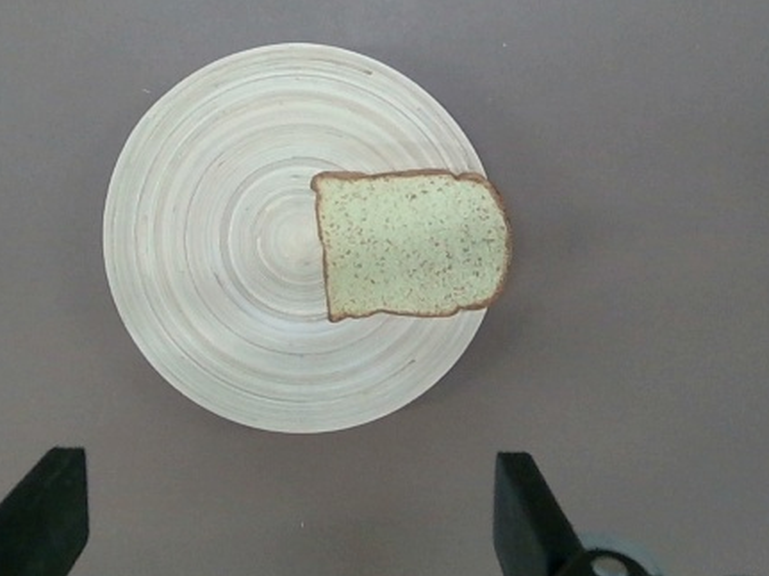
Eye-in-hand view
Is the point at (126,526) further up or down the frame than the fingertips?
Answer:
The point at (126,526) is further down in the frame.
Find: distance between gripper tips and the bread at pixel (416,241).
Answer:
The bread at pixel (416,241) sits 13.8 inches from the gripper's fingertips.
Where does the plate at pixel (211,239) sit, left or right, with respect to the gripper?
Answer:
In this image, the plate at pixel (211,239) sits on the gripper's left.
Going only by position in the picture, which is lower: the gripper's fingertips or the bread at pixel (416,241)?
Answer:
The gripper's fingertips are lower in the picture.
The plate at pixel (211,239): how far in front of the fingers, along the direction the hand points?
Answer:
The approach-axis offset between the TCP and the plate at pixel (211,239) is 15.1 inches.
